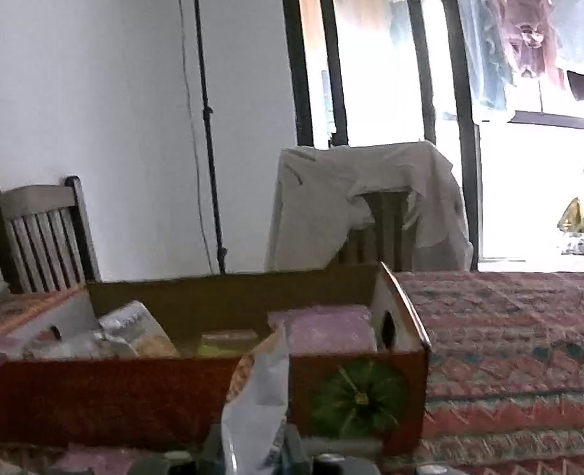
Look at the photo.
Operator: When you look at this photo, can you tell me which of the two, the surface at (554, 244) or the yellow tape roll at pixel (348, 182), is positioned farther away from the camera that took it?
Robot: I can't spot any yellow tape roll.
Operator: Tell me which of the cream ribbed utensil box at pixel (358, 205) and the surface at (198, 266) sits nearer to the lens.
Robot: I don't see the cream ribbed utensil box anywhere in the frame.
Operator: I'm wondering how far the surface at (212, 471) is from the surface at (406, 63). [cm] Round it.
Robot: 226 cm.
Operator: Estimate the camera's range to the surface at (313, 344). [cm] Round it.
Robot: 30 cm.
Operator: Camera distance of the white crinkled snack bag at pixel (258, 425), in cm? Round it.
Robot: 12 cm.
